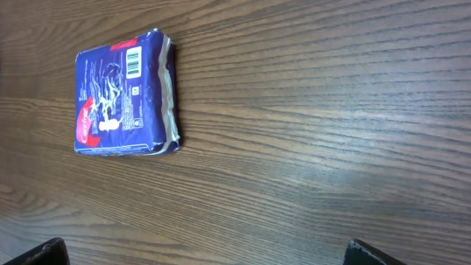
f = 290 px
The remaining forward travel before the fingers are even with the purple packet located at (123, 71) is 9.4 in.
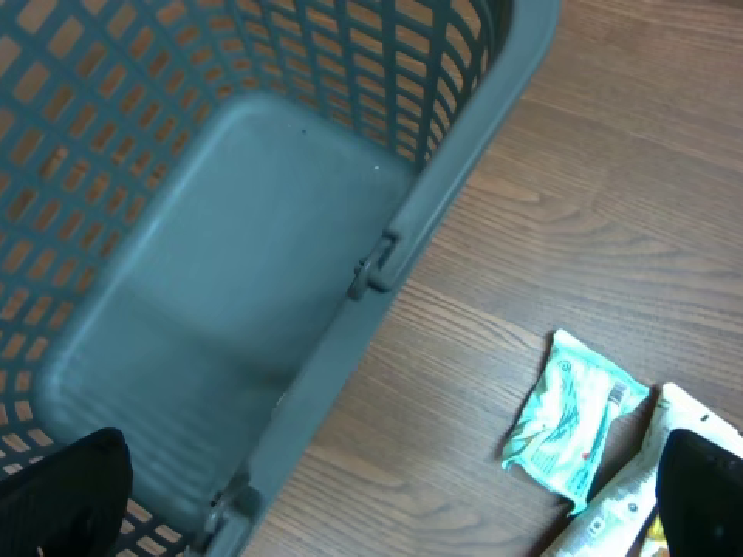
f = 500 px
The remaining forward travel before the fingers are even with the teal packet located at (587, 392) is 9.9 in.
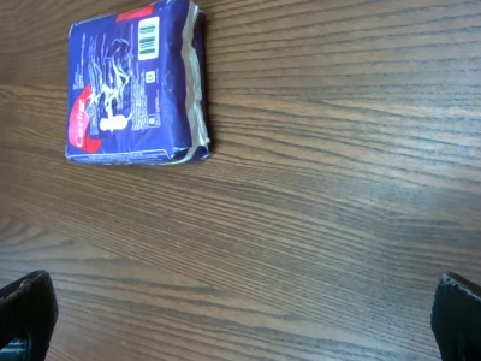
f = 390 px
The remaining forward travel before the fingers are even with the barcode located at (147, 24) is 9.6 in.
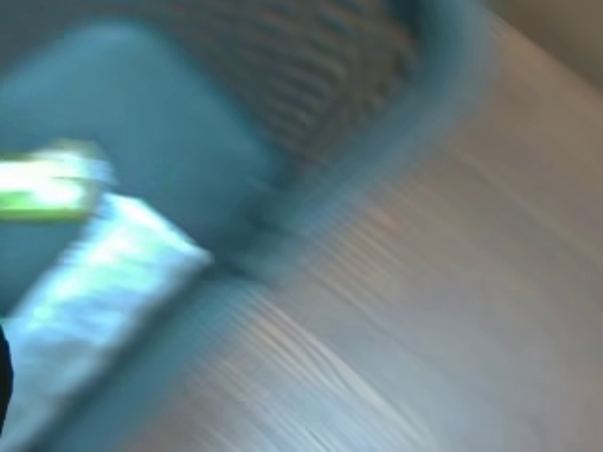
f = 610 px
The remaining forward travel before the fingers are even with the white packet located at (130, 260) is 10.6 in.
